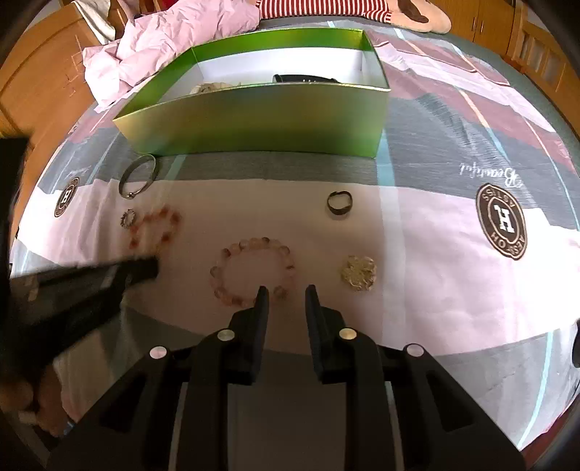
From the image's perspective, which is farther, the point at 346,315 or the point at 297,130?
the point at 297,130

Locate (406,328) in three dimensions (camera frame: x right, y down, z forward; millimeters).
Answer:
(79, 61, 123)

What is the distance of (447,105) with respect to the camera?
182 millimetres

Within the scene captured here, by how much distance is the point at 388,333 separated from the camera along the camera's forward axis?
0.406 feet

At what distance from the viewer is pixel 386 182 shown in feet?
0.561

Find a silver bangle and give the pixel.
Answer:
[139,176]

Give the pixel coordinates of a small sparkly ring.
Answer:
[128,218]

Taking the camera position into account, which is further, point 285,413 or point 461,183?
point 461,183

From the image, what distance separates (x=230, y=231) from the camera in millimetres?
170

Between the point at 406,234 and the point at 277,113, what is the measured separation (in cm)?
13.6

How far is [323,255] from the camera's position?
15.3 cm

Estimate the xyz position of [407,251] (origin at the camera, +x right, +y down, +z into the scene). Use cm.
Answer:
(8.7, 1.1, 14.5)

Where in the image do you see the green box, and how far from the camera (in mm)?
(254, 120), 167 mm

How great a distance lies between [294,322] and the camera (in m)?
0.136

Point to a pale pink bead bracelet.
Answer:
[254, 270]

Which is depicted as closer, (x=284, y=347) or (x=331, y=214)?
(x=284, y=347)

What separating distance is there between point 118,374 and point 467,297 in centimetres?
29.1

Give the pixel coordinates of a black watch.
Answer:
(306, 79)

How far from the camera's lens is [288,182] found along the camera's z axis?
0.183m

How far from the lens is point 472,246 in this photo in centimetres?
13.7

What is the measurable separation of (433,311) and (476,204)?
0.114 meters

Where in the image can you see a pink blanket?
(174, 47)

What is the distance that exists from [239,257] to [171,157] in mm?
158
